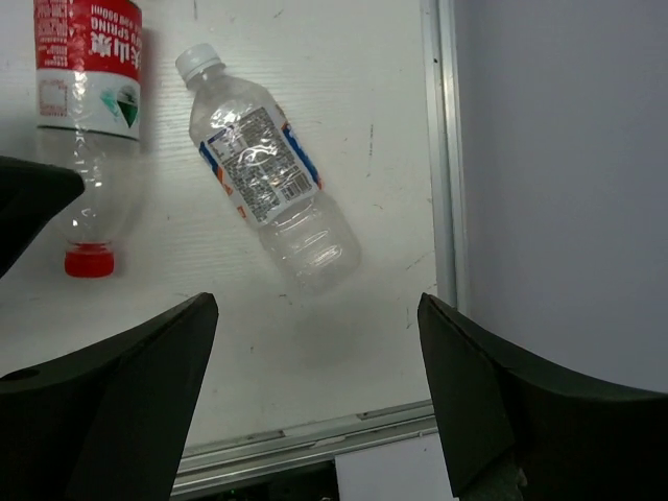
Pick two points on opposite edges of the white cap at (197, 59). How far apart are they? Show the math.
Physical size ≈ 3.0 cm
Opposite edges: (178, 71), (215, 50)
Size in pixels = √((215 - 178)² + (71 - 50)²) = 43 px
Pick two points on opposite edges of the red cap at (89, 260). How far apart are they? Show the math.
Physical size ≈ 2.4 cm
Opposite edges: (89, 244), (89, 278)
Size in pixels = 278 - 244 = 34 px
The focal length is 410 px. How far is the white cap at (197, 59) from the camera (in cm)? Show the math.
Distance from the camera = focal length · physical size / size in pixels = 410 · 3.0 / 43 = 28.6 cm
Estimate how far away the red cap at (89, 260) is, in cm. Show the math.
Distance from the camera = focal length · physical size / size in pixels = 410 · 2.4 / 34 = 28.9 cm
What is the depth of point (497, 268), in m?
0.397
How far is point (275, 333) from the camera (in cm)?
36.9
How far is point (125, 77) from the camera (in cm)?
27.2
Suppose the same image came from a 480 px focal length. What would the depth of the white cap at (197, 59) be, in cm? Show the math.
Distance from the camera = focal length · physical size / size in pixels = 480 · 3.0 / 43 = 33.5 cm
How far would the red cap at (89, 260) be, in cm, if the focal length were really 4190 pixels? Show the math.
Distance from the camera = focal length · physical size / size in pixels = 4190 · 2.4 / 34 = 295.8 cm
